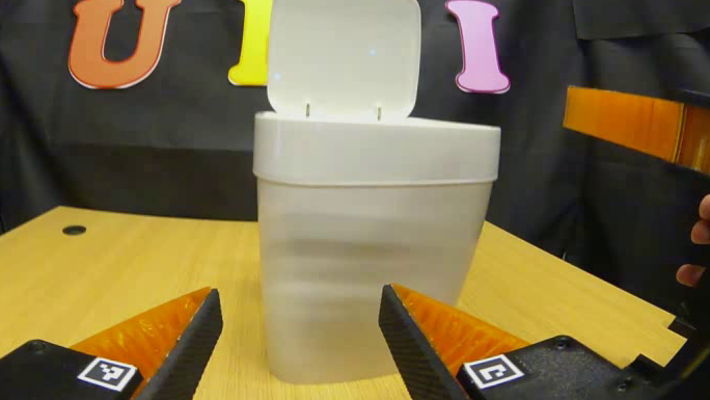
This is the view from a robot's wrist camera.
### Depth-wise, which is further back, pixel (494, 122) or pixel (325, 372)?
Pixel (494, 122)

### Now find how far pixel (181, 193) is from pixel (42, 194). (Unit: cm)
42.3 cm

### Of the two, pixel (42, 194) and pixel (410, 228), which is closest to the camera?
Pixel (410, 228)

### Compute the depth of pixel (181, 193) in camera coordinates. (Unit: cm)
69.2 cm

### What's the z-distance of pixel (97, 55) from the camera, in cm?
56.0 cm

